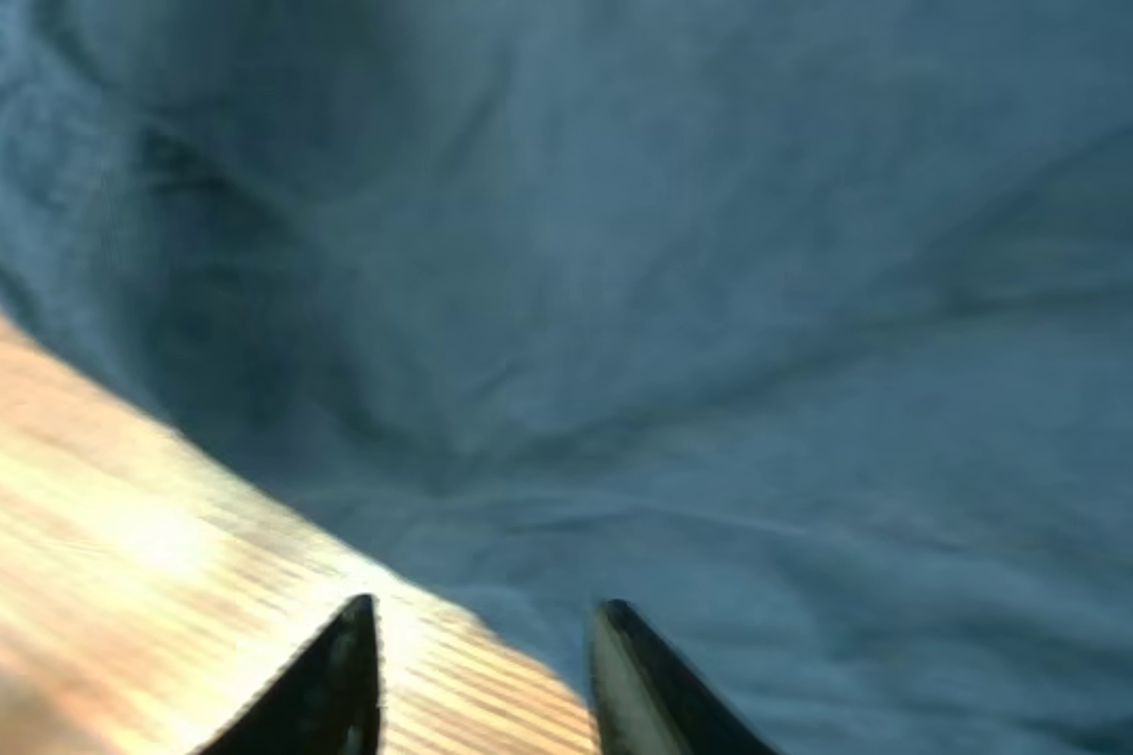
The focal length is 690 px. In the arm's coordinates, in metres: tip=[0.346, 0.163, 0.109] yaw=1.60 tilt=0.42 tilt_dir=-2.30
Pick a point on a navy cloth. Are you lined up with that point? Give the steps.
Navy cloth: at (655, 296)
Spot straight below the gripper: (625, 440)
Error right in the picture ≈ 0.007 m
Error up in the picture ≈ 0.044 m
Picture right, in the arm's axes = (cos(yaw), sin(yaw)) = (cos(1.60), sin(1.60)) = (-0.029, 1.000)
Picture up, in the arm's axes = (-sin(yaw), cos(yaw)) = (-1.000, -0.029)
Move = error right × picture right + error up × picture up = 0.007 × (-0.029, 1.000) + 0.044 × (-1.000, -0.029) = (-0.044, 0.006) m
Goal = tip + move = (0.346, 0.163) + (-0.044, 0.006) = (0.302, 0.169) m
Distance to move = √((-0.044)² + 0.006²) = 0.044 m
Lined up (within 0.02 m)? 0.044 ≥ 0.02, so no
